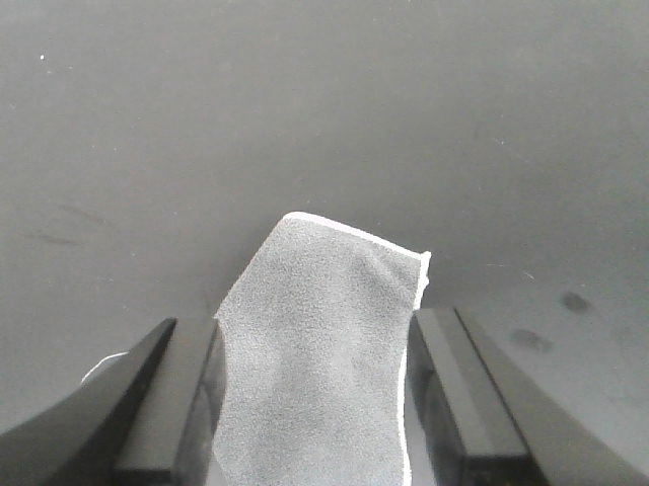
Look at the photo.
### Does the spot at pixel (x=391, y=20) appear deeper in the image than the spot at pixel (x=473, y=380)?
Yes

### How far away does the spot at pixel (x=553, y=299) sit from the point where this was shot?
Around 0.311 meters

### Work out how far the spot at pixel (x=391, y=20) is from the spot at pixel (x=553, y=299).
Around 0.236 meters

### How far apart are the spot at pixel (x=237, y=143) and the spot at pixel (x=447, y=299) in real space, point to point?
Around 0.177 meters

### Where along the depth axis is the spot at pixel (x=595, y=441), counting from the camera?
Around 0.073 meters

### Distance of the spot at pixel (x=473, y=380) relative to the spot at pixel (x=284, y=194)?
Around 0.259 meters

### How far from the camera would you say the spot at pixel (x=447, y=299) is?
Around 0.310 meters

### In this picture, how far from the camera is the spot at pixel (x=284, y=194)?
Around 0.340 meters

